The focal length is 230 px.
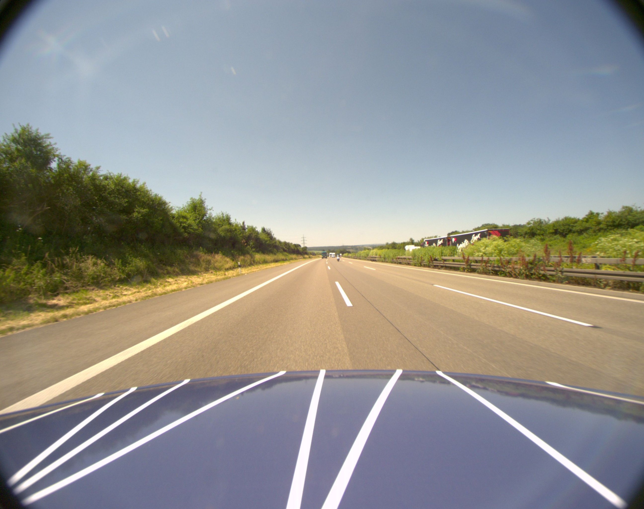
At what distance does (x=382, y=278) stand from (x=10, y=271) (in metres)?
16.2

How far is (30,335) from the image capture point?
17.6ft

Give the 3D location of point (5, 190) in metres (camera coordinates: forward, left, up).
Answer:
(9.66, 13.57, 2.84)

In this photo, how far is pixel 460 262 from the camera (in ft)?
56.2

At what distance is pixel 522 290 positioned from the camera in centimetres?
929

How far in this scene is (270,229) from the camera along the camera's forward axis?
6197 cm

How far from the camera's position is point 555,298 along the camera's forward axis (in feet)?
25.5

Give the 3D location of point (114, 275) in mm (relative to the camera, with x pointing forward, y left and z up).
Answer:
(11197, 10324, -936)

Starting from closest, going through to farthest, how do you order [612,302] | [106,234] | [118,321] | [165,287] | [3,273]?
[118,321], [612,302], [3,273], [165,287], [106,234]

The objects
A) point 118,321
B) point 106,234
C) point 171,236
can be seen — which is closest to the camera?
point 118,321

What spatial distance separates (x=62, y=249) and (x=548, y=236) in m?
56.1

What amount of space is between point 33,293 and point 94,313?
334 centimetres

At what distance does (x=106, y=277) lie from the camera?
1082 centimetres

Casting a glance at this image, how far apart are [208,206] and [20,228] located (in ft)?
58.0

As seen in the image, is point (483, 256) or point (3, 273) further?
point (483, 256)

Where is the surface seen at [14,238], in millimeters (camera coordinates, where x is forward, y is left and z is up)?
(9360, 12791, 745)

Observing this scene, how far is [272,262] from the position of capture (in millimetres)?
43825

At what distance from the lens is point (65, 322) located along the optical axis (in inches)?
241

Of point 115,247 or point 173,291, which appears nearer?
point 173,291

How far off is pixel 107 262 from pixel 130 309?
630 cm

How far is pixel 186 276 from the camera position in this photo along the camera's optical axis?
16.5 metres

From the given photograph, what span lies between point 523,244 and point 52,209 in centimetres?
2604

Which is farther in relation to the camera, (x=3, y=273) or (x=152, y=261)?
(x=152, y=261)
